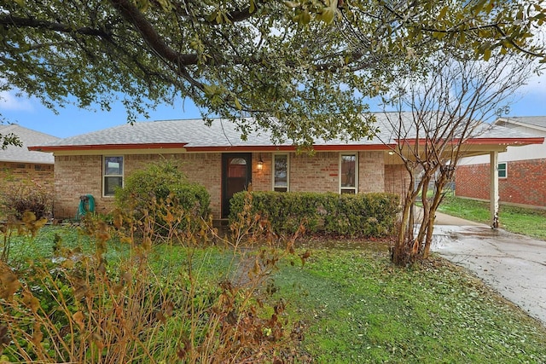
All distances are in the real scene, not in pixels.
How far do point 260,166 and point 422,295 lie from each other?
261 inches

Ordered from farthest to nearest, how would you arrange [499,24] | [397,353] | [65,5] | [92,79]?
[92,79] → [65,5] → [397,353] → [499,24]

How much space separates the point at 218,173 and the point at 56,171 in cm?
643

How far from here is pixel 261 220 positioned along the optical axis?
1910mm

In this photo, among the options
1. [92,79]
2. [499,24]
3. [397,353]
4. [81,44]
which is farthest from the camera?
[92,79]

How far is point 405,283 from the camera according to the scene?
405 cm

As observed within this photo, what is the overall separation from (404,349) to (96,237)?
2.81m

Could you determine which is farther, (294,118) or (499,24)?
(294,118)

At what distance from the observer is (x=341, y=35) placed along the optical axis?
361 centimetres

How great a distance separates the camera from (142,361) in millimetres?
1760

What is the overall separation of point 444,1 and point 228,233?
669 cm

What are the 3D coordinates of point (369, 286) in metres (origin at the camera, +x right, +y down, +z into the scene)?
(1.43, 1.55, 3.90)

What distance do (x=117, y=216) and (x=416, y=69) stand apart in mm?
4939

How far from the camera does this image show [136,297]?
145cm

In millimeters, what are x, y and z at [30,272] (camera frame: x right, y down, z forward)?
(-2000, 745, 2172)

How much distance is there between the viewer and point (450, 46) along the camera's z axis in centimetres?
418

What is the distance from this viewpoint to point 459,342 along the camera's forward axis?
8.74ft

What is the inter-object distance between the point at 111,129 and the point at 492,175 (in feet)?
51.0

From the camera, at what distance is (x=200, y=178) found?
388 inches

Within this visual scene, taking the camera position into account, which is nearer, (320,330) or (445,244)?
(320,330)

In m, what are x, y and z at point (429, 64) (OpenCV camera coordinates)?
(2.86, -2.15, 4.82)

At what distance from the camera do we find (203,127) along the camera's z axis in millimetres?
12242
